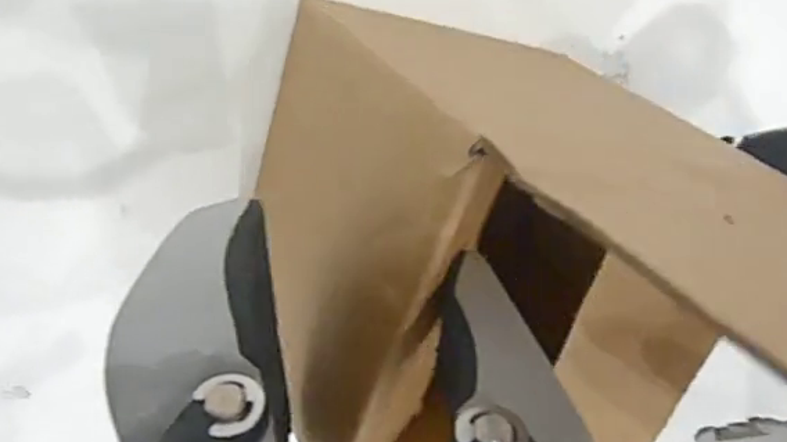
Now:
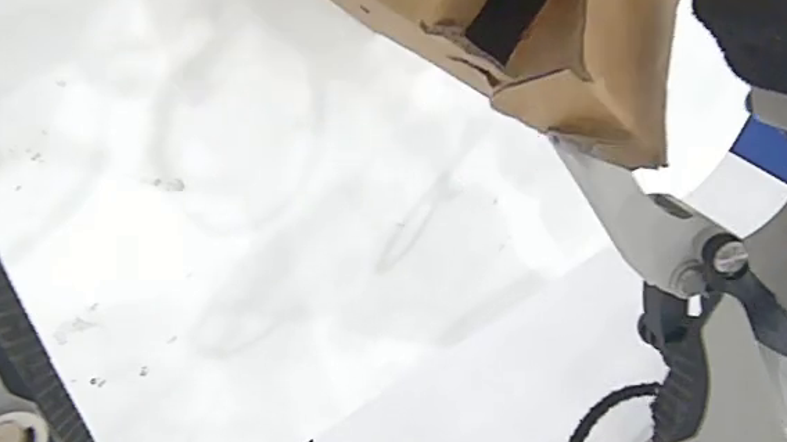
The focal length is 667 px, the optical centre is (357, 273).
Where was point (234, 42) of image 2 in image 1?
[43, 231]
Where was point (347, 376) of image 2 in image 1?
out of view
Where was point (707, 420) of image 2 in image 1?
moved
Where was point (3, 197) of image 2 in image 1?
out of view
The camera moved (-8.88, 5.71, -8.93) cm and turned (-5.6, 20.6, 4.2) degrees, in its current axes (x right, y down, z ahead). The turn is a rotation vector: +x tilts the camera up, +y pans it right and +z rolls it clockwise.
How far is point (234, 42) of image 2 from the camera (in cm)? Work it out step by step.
Match in image 1: (43, 231)
Lens distortion: small
Corrected for the turn = (43, 231) rotated by (5.6, -20.6, -4.2) degrees = (-342, 183)
Disparity in x = -342 - 234 = -576 px
Pixels from centre = -342 - 357 = -699 px
Depth = (focal length * move right - pixels from centre * move ahead) / disparity = (667 * (-8.88) - (-699) * (-8.93)) / (-576) = (-5922.96 - 6242.07) / (-576) = -12165.03 / (-576) = 21.1 cm
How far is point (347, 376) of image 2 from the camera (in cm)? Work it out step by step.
Match in image 1: out of view, so can't triangulate
Depth by eye ~ 41.0 cm
